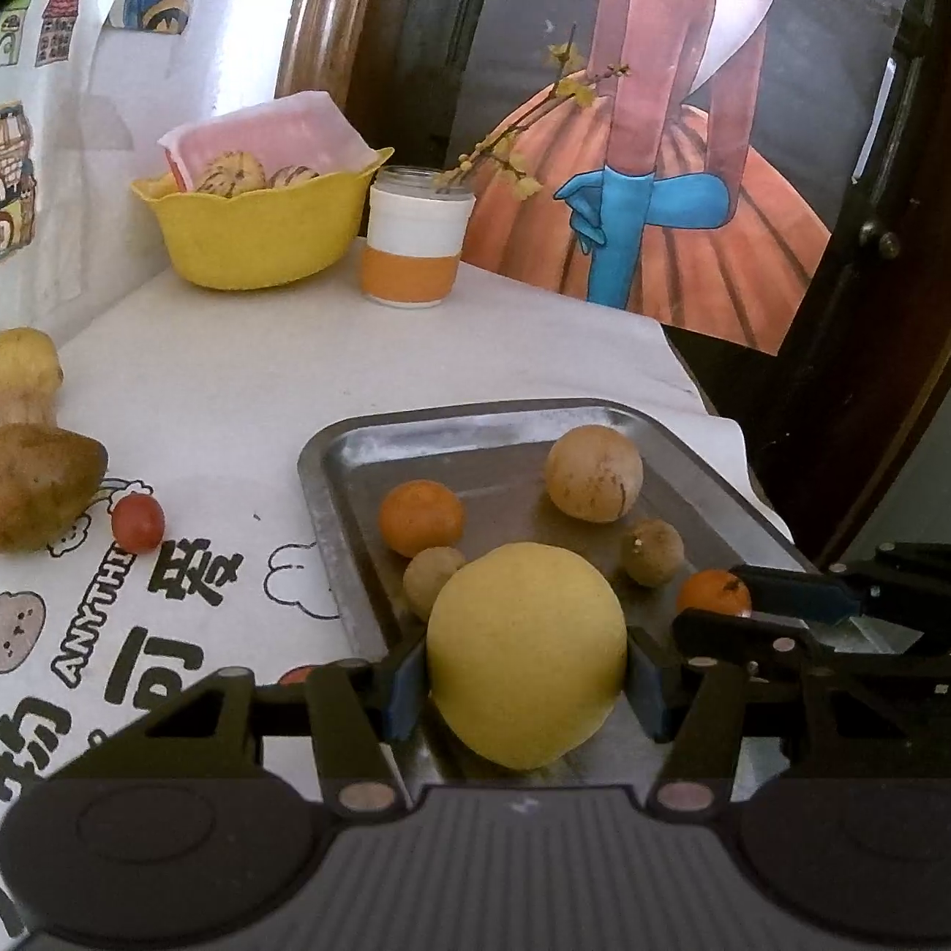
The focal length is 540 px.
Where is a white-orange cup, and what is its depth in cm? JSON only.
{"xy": [418, 222], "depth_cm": 35.6}
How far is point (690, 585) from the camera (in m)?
0.199
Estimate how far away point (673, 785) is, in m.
0.060
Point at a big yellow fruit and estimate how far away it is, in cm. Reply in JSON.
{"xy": [527, 635], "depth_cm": 12.6}
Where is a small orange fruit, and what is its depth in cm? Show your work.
Pixel: (421, 513)
Opposite edges: (380, 528), (462, 504)
Size in the image = √((462 - 380)² + (528 - 504)²) = 85 px
True size ≈ 3.2 cm
Depth = focal length · true size / size in the image = 540 · 3.2 / 85 = 20.3 cm
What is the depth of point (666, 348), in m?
0.467
